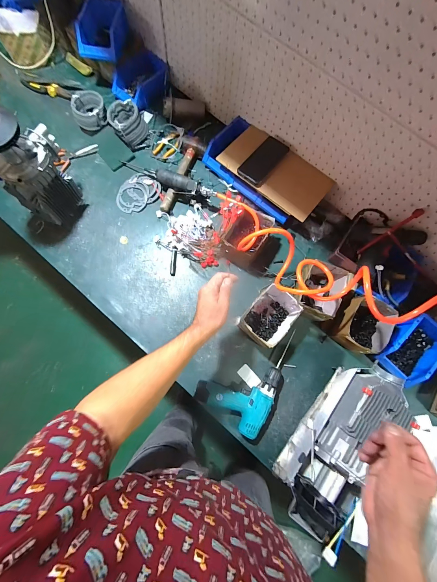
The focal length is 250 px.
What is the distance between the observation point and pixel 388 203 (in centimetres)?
69.7

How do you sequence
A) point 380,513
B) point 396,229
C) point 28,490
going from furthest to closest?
point 396,229
point 380,513
point 28,490

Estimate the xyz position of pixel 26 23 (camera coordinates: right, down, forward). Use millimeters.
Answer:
(-649, -908, 843)

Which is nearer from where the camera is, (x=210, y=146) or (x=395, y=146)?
(x=395, y=146)

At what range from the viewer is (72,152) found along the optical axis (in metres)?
0.834

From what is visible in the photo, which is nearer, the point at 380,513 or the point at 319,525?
the point at 380,513

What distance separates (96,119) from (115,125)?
3.42 inches

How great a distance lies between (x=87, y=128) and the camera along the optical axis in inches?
33.36

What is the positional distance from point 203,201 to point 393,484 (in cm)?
79.0

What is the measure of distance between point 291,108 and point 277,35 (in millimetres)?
156

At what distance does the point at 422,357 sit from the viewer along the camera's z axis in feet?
2.328

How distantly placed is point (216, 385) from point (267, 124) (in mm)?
785

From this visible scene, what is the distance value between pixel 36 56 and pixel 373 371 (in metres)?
1.489

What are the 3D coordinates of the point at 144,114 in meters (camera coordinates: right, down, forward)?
(-0.263, -0.626, 0.884)

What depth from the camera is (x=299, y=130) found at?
712 mm

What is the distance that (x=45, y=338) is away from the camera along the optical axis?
1.396 meters

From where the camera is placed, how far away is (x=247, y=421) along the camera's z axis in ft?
2.080

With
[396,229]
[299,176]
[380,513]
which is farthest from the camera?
[299,176]

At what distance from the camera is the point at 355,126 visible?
23.70 inches

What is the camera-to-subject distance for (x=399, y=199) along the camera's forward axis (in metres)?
0.665

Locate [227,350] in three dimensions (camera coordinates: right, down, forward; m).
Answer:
(0.026, 0.173, 0.718)

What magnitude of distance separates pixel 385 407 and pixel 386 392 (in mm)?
30

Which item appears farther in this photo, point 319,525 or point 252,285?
point 252,285
